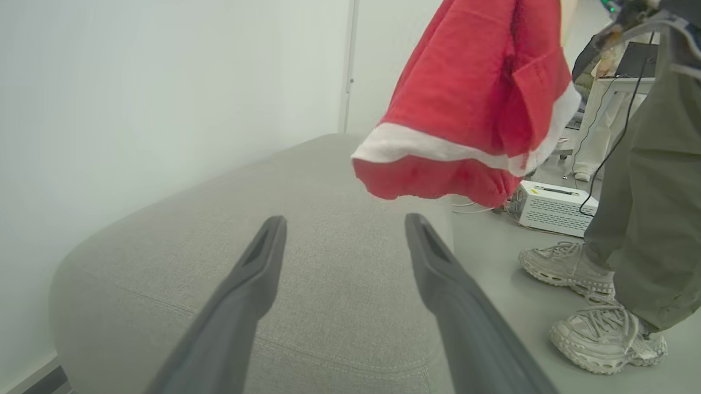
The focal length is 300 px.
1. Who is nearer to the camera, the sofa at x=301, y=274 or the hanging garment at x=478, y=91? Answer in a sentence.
Of the sofa at x=301, y=274 and the hanging garment at x=478, y=91, the shallower in depth is the hanging garment.
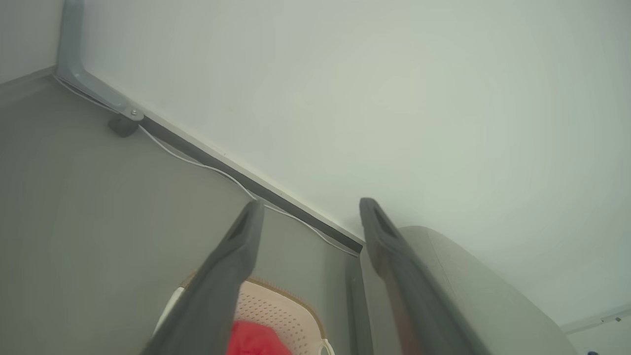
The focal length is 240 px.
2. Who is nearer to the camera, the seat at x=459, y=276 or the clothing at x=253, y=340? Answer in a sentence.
Of the seat at x=459, y=276 and the clothing at x=253, y=340, the shallower in depth is the clothing.
